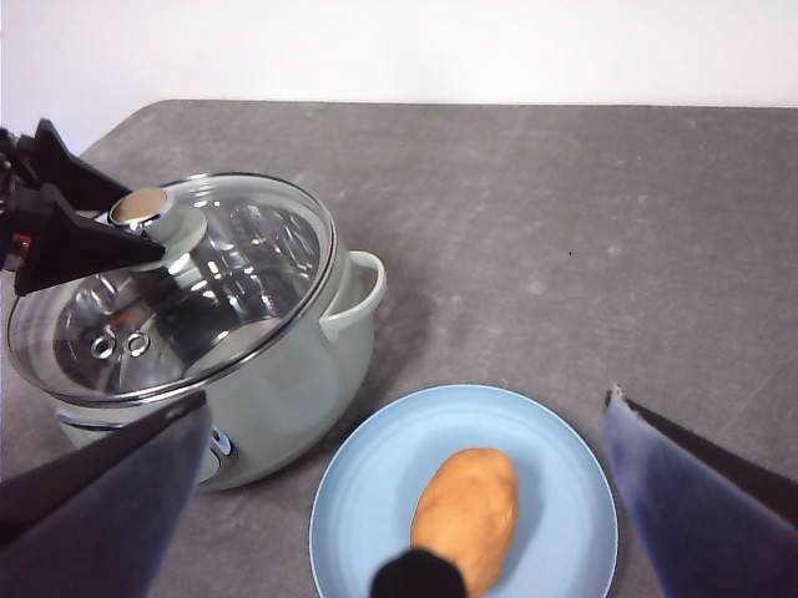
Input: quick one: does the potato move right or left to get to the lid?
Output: left
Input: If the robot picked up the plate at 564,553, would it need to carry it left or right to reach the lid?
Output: left
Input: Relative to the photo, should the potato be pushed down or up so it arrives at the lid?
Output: up
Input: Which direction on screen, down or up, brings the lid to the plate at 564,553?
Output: down
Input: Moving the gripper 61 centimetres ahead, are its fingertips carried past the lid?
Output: yes
